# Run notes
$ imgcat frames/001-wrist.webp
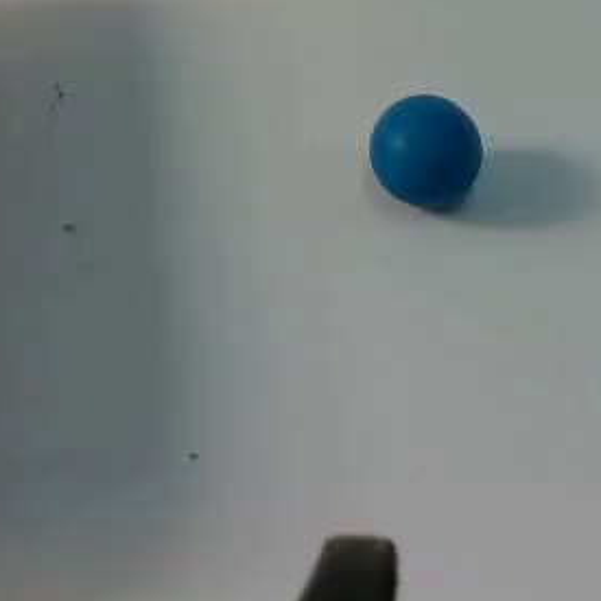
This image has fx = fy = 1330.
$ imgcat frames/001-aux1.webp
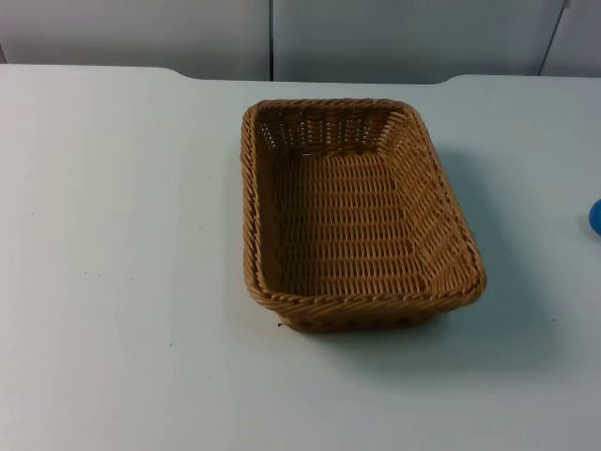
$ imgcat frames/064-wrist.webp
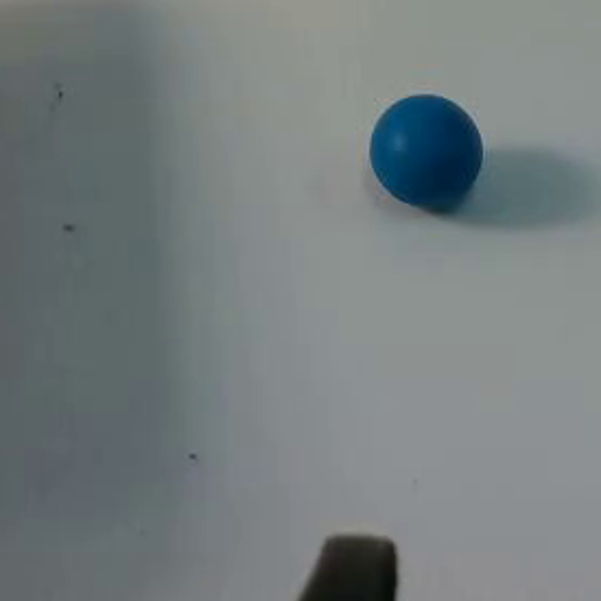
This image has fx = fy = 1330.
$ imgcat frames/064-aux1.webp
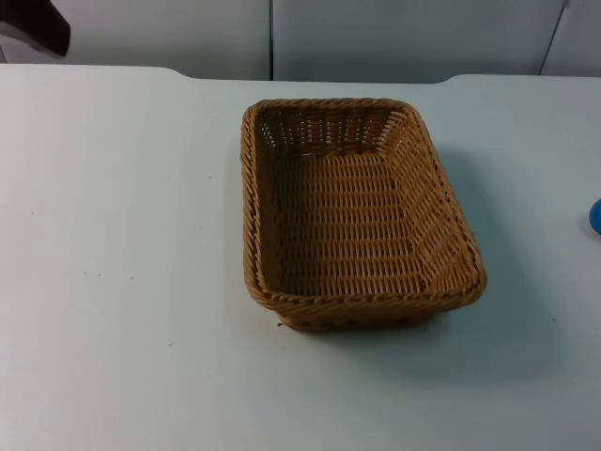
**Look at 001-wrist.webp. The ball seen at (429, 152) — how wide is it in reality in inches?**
1.7 in.

